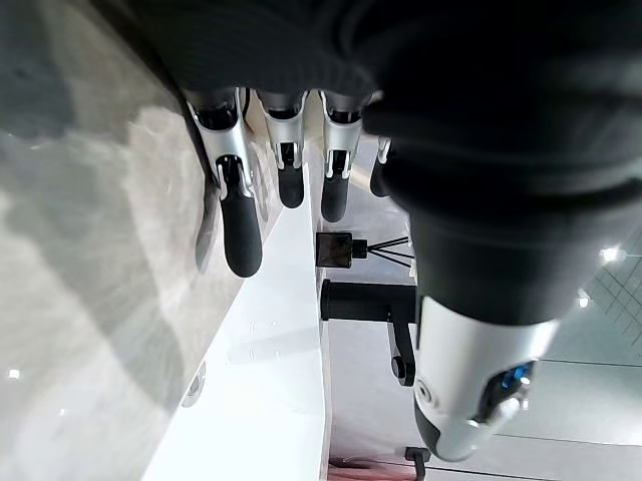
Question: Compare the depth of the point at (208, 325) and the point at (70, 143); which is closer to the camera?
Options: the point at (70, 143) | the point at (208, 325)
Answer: the point at (70, 143)

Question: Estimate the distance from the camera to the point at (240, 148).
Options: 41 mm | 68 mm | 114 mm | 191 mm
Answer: 114 mm

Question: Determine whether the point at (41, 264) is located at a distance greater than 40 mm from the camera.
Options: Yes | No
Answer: Yes

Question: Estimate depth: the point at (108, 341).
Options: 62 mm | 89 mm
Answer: 89 mm

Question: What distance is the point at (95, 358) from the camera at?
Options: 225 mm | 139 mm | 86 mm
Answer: 86 mm

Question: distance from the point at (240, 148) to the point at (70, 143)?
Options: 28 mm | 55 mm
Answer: 55 mm

